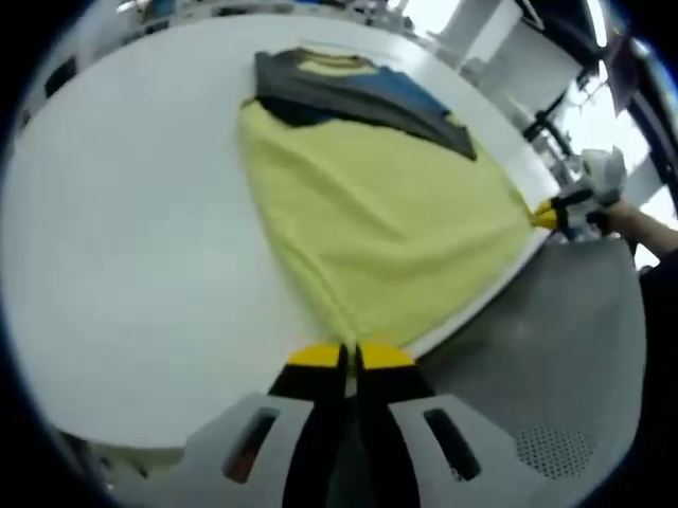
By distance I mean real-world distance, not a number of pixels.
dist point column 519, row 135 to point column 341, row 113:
71.3 cm
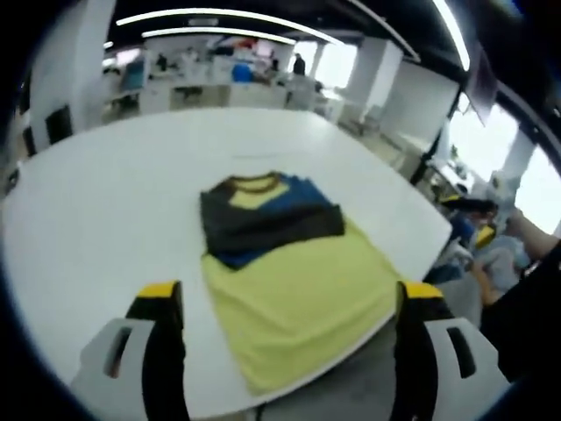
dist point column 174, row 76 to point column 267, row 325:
312.6 cm
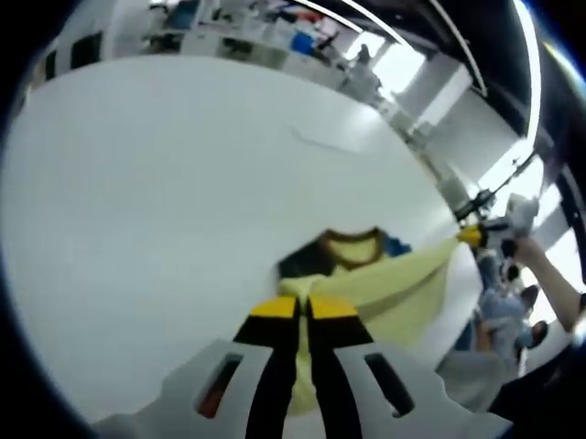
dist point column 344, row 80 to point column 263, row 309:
267.2 cm
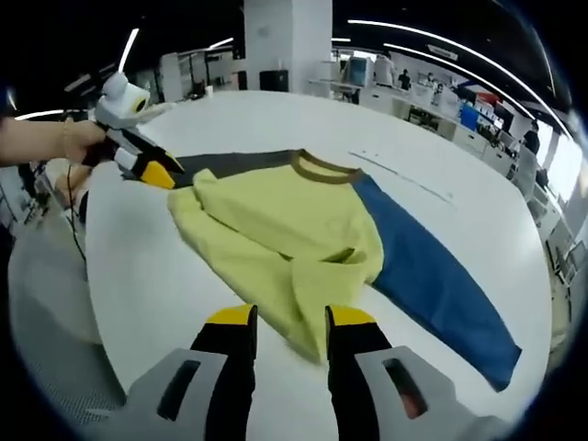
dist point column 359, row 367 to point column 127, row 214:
40.9 cm
